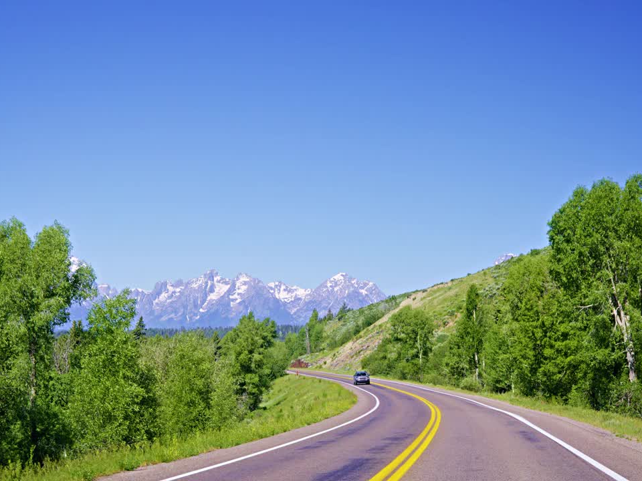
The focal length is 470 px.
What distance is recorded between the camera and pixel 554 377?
34398 mm

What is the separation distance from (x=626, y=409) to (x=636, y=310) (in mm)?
6084

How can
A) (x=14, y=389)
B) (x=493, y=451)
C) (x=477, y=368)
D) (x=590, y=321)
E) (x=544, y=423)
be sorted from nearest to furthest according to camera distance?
(x=493, y=451) < (x=544, y=423) < (x=14, y=389) < (x=590, y=321) < (x=477, y=368)

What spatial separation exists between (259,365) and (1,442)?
44.8 m

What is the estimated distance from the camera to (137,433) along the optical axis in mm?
27410

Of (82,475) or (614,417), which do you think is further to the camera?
(614,417)

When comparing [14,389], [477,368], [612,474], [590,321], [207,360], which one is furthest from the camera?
[477,368]

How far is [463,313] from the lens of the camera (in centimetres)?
5665

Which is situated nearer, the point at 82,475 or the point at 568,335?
the point at 82,475

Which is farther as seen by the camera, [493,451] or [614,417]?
[614,417]

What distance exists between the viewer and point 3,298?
2837 cm

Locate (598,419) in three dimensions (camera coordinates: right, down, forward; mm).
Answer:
(11159, 7181, 18899)

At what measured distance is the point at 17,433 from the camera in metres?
26.8

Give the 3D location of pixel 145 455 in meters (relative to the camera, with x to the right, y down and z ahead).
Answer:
(-3.97, 4.86, 10.53)

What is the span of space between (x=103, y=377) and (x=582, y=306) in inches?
1207

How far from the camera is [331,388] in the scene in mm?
53177

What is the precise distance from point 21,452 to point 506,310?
36.6m

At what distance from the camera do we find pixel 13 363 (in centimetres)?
2623

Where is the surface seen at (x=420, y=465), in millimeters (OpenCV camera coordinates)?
(2023, 4555, 9491)

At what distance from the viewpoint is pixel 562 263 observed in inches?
1300

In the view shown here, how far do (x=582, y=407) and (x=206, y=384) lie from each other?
88.8 feet

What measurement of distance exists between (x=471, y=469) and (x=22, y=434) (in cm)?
2873

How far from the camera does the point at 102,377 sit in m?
27.1
